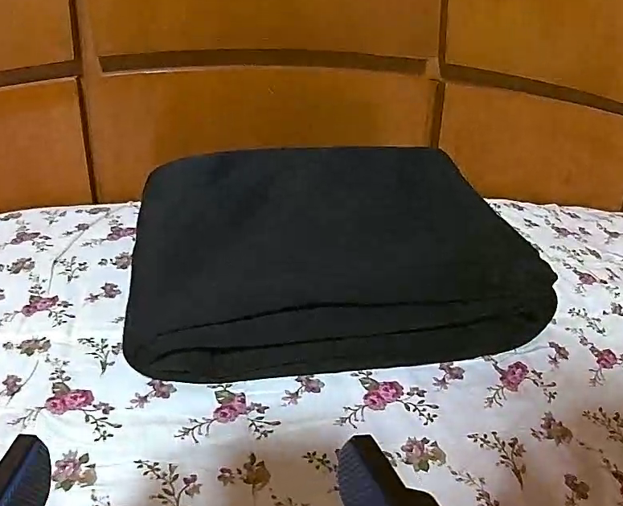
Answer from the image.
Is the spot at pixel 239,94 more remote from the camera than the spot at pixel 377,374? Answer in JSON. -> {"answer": true}
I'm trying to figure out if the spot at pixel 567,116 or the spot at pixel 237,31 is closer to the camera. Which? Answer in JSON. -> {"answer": "spot at pixel 237,31"}
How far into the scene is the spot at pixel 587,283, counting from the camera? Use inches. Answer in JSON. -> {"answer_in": 18.5}
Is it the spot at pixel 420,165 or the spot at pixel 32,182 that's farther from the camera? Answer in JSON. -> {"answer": "spot at pixel 32,182"}
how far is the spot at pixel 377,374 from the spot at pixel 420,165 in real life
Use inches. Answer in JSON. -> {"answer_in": 8.2}
